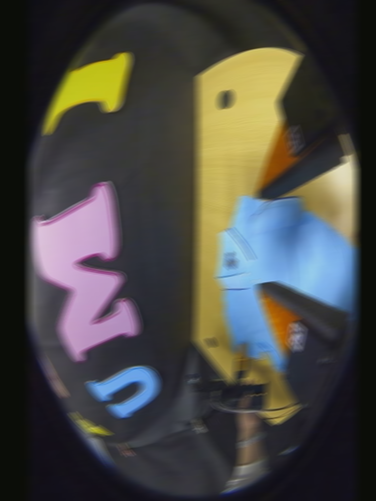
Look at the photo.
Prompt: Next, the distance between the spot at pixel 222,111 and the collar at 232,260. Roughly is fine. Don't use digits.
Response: forty-two centimetres

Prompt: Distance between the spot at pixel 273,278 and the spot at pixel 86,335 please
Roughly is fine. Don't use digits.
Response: fifty-two centimetres

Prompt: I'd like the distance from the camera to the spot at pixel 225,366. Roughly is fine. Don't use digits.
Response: sixty centimetres

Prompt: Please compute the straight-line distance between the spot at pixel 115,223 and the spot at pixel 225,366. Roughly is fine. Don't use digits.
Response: seventy-two centimetres

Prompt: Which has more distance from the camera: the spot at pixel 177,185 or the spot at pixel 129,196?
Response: the spot at pixel 177,185

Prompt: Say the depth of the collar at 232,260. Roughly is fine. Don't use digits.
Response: forty-five centimetres

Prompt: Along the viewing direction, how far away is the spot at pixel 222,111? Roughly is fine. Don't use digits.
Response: thirty-four centimetres

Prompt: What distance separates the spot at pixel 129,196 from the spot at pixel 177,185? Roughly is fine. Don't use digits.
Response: seventeen centimetres

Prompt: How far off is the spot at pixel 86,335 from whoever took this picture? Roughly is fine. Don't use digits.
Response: thirty centimetres

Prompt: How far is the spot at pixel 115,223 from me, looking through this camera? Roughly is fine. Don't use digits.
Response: thirty-four centimetres

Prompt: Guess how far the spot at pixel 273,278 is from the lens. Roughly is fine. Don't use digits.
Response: thirty-five centimetres

